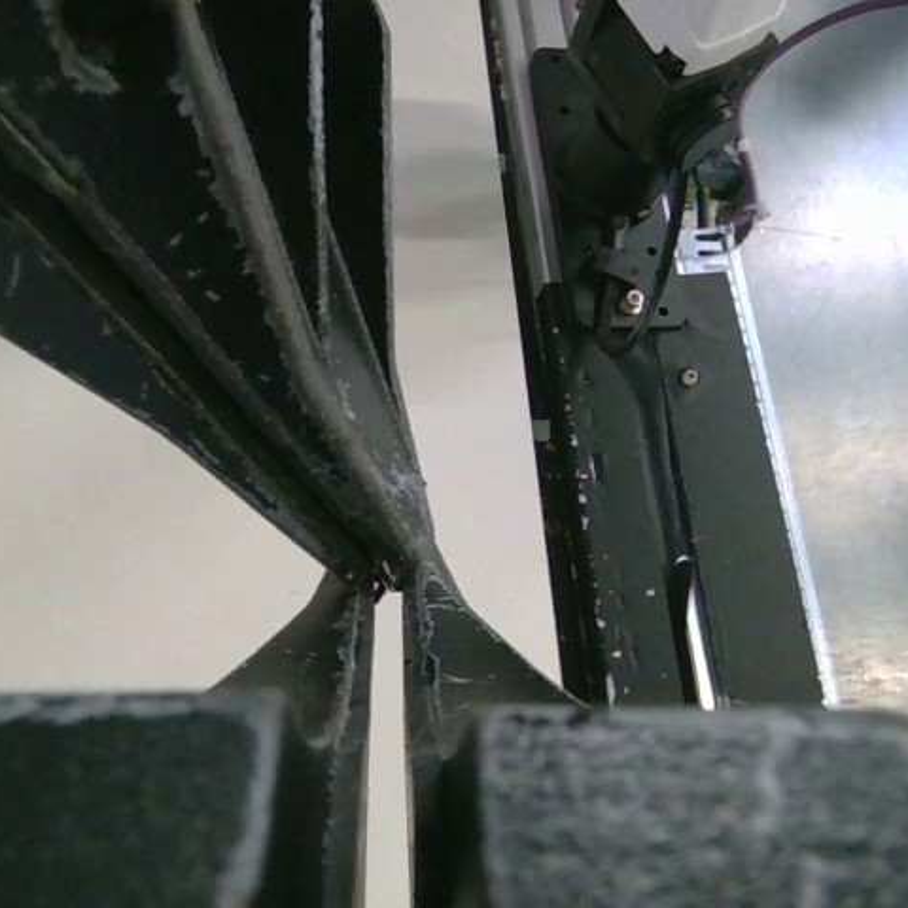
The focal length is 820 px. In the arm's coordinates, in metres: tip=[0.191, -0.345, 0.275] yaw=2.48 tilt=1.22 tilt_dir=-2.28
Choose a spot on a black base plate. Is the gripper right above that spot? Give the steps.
Black base plate: pixel (712, 492)
Where the gripper would land: (389, 552)
Gap right in the image ≈ 0.214 m
Gap up in the image ≈ 0.095 m
Image right, in the arm's axes = (cos(yaw), sin(yaw)) = (cos(2.48), sin(2.48)) = (-0.789, 0.614)
Image up, in the arm's axes = (-sin(yaw), cos(yaw)) = (-0.614, -0.789)
Move = gap right · image right + gap up · image up = 0.214 · (-0.789, 0.614) + 0.095 · (-0.614, -0.789) = (-0.227, 0.056) m
Goal = tip + move = (0.191, -0.345) + (-0.227, 0.056) = (-0.036, -0.289) m
Distance to move = √((-0.227)² + 0.056²) = 0.234 m
Lined up (within 0.02 m)? 0.234 ≥ 0.02, so no
